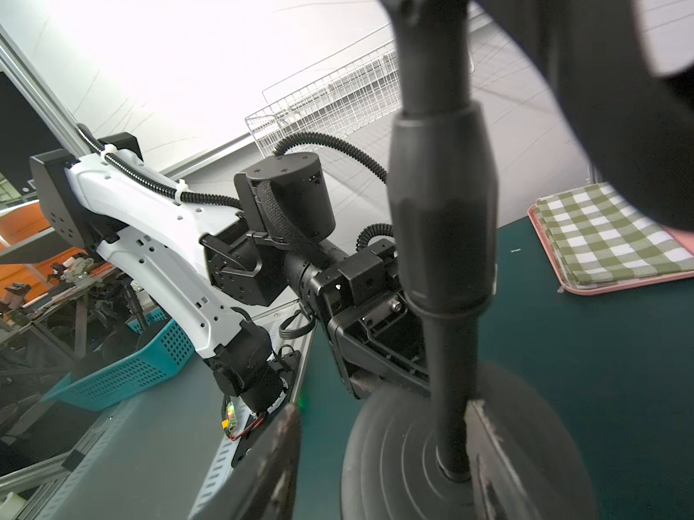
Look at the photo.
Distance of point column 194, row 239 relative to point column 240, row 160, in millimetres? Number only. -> 433
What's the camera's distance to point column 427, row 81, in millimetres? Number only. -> 53
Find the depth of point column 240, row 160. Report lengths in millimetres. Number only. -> 676
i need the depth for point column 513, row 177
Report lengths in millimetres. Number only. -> 637
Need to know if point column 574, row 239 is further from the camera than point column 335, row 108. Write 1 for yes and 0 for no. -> 0
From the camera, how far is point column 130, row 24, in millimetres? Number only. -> 577
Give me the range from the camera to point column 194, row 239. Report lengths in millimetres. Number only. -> 296
